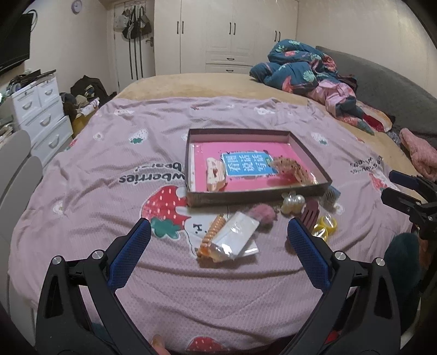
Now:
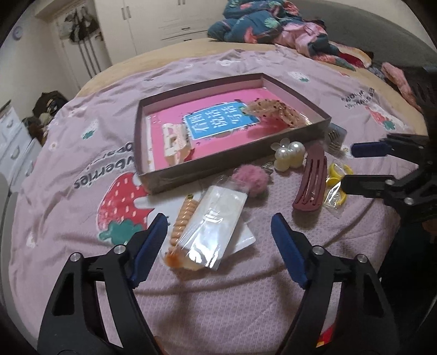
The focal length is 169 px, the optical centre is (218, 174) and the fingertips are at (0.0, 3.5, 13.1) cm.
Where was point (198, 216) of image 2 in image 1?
[226, 228]
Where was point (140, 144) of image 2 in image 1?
[188, 167]
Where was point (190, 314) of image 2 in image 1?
[202, 292]
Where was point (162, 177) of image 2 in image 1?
[203, 197]
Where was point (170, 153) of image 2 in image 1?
[211, 181]
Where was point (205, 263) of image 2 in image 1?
[229, 255]
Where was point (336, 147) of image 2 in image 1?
[329, 203]
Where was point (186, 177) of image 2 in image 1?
[219, 201]
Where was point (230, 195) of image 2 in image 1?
[249, 220]
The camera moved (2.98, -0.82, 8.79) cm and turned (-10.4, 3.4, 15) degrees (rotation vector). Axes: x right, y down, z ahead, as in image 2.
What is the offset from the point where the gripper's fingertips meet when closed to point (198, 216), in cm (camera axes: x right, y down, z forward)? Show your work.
Same point in image 1: (226, 228)
Lens distortion: too large to triangulate
Estimated depth: about 14.3 cm
Right of the camera = (x - centre x) * depth / focal length = (198 - 218) * 14.3 / 169 = -1.7 cm
Down from the camera = (y - centre y) * depth / focal length = (216 - 174) * 14.3 / 169 = 3.6 cm
Offset = (right, down, depth) - fingertips = (-1.7, 3.6, 14.3) - (0.0, 3.5, 13.1) = (-1.7, 0.1, 1.2) cm
Between the fingers? maybe
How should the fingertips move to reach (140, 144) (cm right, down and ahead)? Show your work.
Same point in image 1: (188, 167)
Lens distortion: too large to triangulate
Estimated depth: about 23.5 cm
Right of the camera: about -11.8 cm
Down from the camera: about -4.5 cm
Offset = (right, down, depth) - fingertips = (-11.8, -4.5, 23.5) - (0.0, 3.5, 13.1) = (-11.8, -8.0, 10.4) cm
Between the fingers? no
